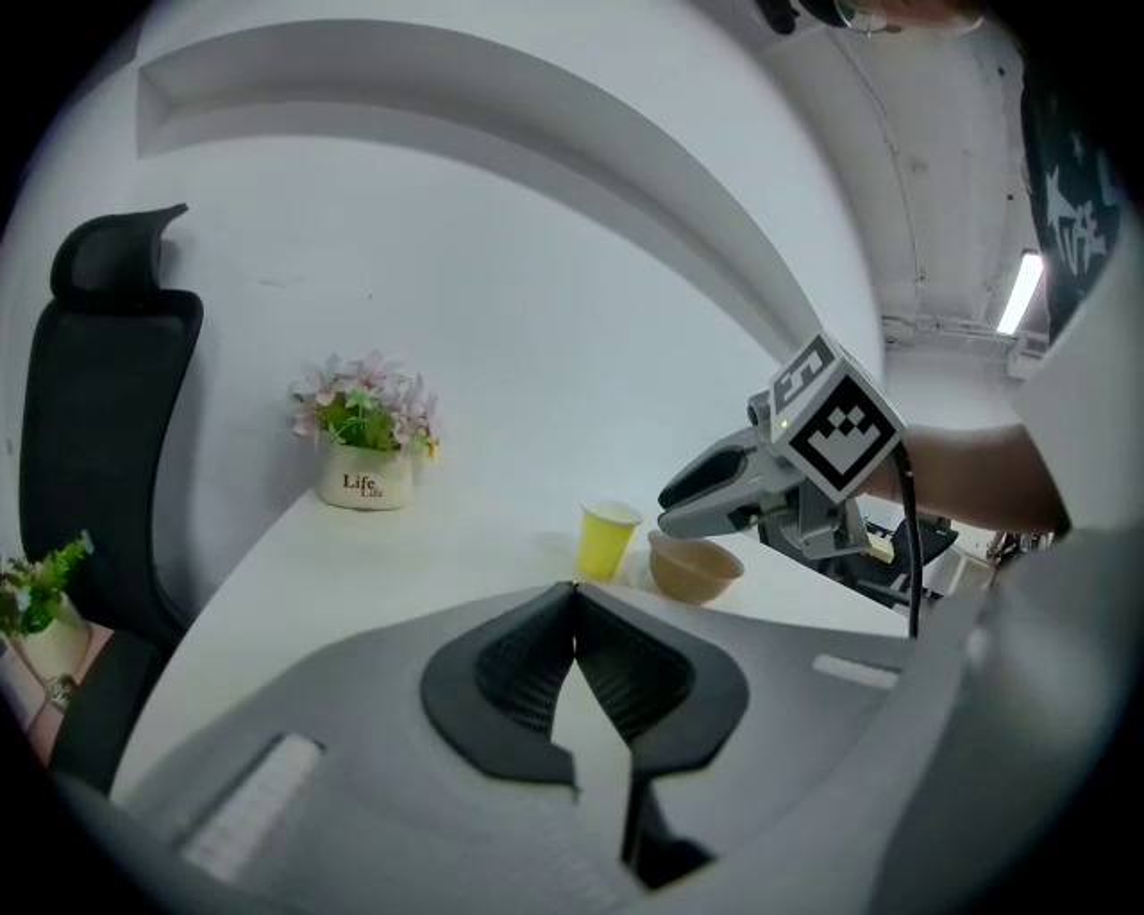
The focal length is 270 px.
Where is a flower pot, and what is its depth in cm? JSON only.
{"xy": [360, 478], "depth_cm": 28.2}
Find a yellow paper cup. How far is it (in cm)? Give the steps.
Position in the image: (610, 526)
Endpoints: (581, 538), (627, 542)
Apparent size = sqrt((627 - 581)^2 + (542 - 538)^2) = 46 px
Actual size ≈ 5.2 cm
Distance = focal length * actual size / apparent size = 270 * 5.2 / 46 = 30.5 cm
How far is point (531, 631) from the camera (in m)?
0.078
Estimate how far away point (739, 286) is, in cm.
69.9
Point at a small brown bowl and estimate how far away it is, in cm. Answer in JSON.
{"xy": [689, 570], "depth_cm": 25.2}
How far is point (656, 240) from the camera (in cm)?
52.8
